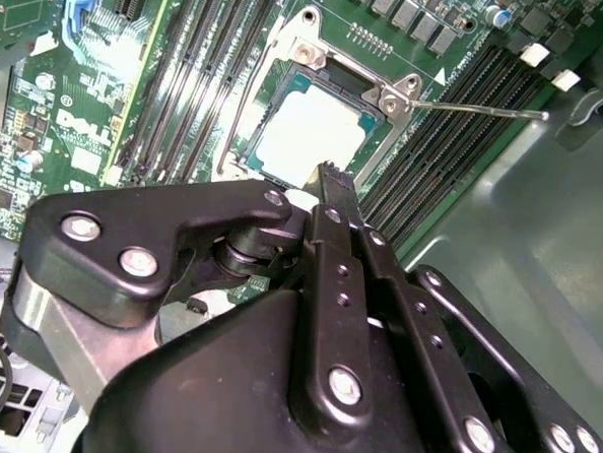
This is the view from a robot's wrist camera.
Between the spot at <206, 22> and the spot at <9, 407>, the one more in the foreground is the spot at <206, 22>.
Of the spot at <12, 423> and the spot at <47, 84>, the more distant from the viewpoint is the spot at <12, 423>.
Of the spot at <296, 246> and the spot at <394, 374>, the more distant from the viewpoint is the spot at <296, 246>.
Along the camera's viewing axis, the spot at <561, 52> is 0.174 m out.
